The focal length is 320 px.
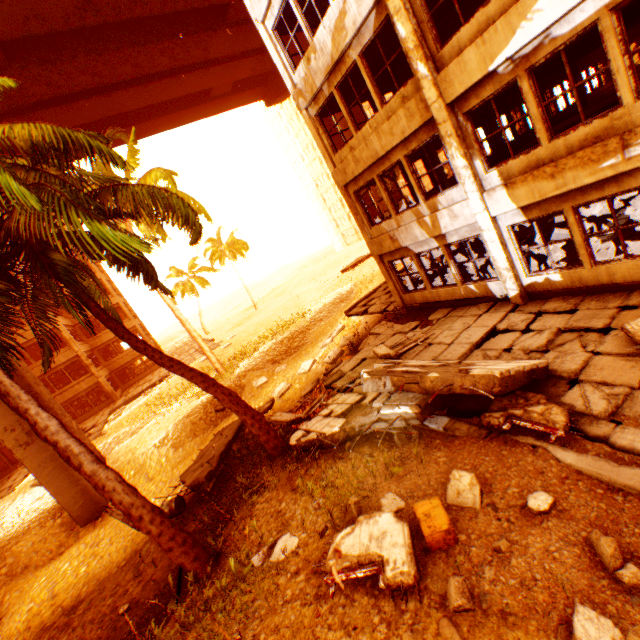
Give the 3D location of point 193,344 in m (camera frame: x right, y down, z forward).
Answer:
(-16.24, 3.15, 41.09)

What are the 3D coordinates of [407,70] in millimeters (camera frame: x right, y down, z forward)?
(3788, -10800, 13852)

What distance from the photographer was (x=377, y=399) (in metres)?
7.19

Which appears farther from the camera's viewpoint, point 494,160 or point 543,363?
point 494,160

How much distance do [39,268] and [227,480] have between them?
749cm

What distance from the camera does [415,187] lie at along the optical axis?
10.0 meters

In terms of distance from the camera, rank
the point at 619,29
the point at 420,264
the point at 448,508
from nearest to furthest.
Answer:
the point at 448,508, the point at 619,29, the point at 420,264

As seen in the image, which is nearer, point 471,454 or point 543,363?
point 471,454

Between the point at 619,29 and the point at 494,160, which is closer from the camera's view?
the point at 619,29

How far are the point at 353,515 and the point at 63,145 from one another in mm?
9186

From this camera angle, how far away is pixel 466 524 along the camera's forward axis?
13.3 feet

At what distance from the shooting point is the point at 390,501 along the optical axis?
4.82 meters

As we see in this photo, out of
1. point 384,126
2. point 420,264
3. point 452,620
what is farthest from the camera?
point 420,264

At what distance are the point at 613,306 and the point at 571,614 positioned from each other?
6574 mm

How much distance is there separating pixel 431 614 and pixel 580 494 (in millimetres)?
2309

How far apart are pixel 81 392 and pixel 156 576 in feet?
90.1

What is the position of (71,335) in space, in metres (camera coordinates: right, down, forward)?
(-22.71, 1.42, 29.25)

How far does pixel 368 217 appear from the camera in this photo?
1252 centimetres

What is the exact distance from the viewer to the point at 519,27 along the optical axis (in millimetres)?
6129

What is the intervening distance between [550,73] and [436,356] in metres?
20.2

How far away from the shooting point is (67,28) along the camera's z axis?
12734mm

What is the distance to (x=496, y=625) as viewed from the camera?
3.03 meters

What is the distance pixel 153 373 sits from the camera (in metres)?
35.2
